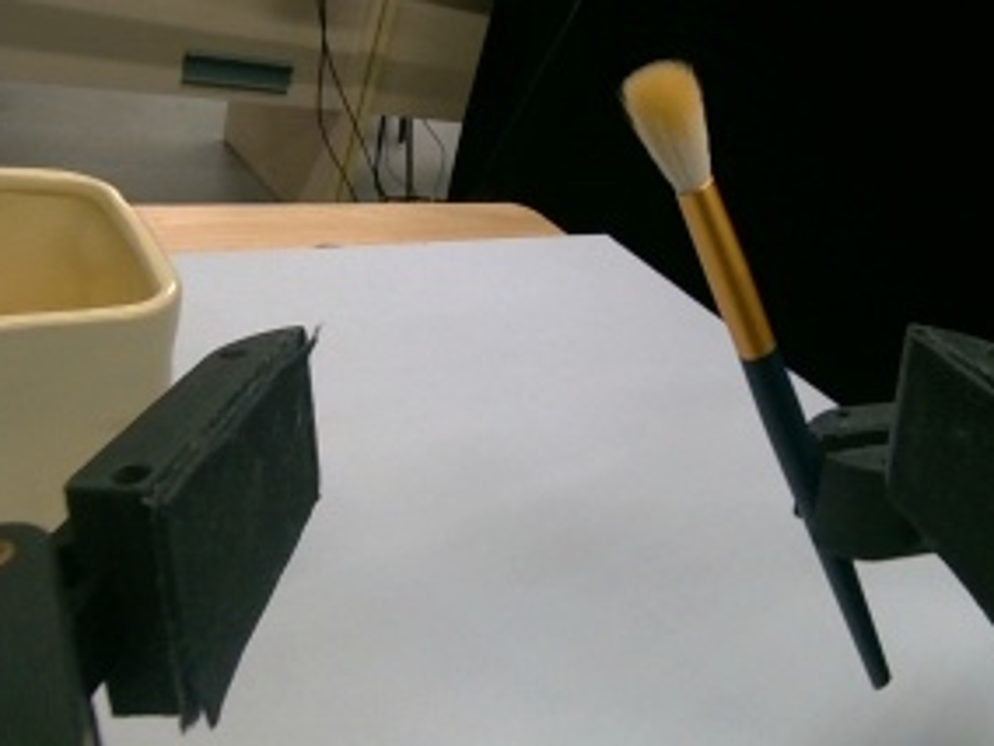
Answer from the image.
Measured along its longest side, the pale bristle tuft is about 0.021 m.
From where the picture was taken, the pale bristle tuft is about 0.123 m away.
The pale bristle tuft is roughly 0.011 m across.
